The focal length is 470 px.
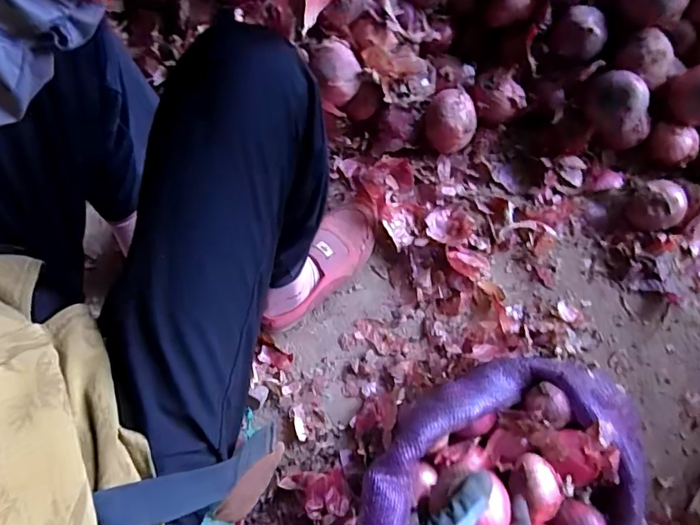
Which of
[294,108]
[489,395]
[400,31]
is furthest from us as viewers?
[400,31]

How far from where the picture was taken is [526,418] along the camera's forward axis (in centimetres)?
62.0

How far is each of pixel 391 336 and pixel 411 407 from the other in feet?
0.385

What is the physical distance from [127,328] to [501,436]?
49.8 cm

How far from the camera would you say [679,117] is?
2.390 feet

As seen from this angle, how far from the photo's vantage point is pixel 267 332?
2.252 feet

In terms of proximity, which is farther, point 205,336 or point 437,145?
point 437,145

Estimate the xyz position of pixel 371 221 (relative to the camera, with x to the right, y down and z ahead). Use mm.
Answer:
(34, -62, 726)

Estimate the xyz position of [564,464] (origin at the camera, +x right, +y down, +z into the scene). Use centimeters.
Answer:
(26.3, 24.7, 57.7)

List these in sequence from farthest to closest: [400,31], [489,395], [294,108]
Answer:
[400,31], [489,395], [294,108]

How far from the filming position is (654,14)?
0.674m

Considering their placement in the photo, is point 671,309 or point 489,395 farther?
point 671,309

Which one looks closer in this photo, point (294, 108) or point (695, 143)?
point (294, 108)

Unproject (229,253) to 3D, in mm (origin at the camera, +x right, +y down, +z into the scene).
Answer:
(-86, -7, 337)

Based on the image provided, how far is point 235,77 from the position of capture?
0.966 feet

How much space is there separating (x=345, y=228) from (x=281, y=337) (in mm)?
192

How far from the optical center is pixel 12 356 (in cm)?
26.5

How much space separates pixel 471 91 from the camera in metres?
0.738

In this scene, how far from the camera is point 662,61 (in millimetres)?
676

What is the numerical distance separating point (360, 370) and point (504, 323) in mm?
226

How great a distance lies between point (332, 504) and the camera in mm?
645

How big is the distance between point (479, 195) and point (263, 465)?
1.671 feet

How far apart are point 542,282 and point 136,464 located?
619 mm
